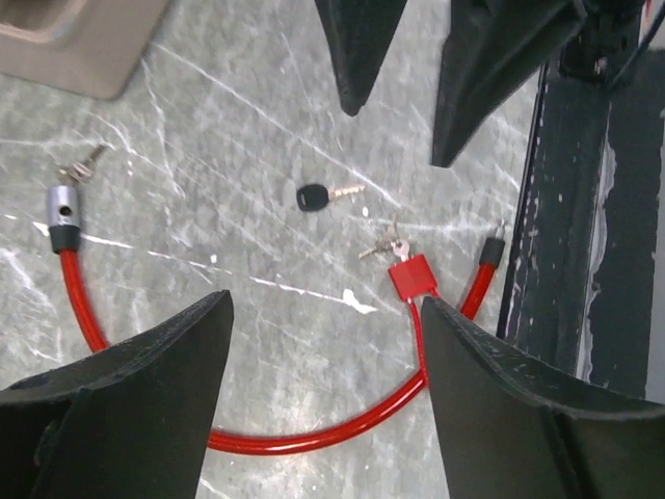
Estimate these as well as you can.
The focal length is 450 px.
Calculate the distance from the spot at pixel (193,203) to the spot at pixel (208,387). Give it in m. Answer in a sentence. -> The straight-line distance between the spot at pixel (193,203) and the spot at pixel (208,387) is 0.321 m.
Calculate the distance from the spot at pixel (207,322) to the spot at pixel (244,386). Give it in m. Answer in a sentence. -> The straight-line distance between the spot at pixel (207,322) and the spot at pixel (244,386) is 0.272 m.
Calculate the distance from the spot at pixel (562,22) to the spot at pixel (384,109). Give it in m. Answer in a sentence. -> The straight-line distance between the spot at pixel (562,22) and the spot at pixel (384,109) is 0.273 m.
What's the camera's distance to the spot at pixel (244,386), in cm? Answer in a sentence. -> The spot at pixel (244,386) appears at a camera distance of 37.5 cm.
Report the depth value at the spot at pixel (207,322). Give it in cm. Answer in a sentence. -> Relative to the camera, the spot at pixel (207,322) sits at a depth of 12.2 cm.
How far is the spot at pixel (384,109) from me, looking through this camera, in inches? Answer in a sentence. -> Seen from the camera, the spot at pixel (384,109) lies at a depth of 17.2 in.
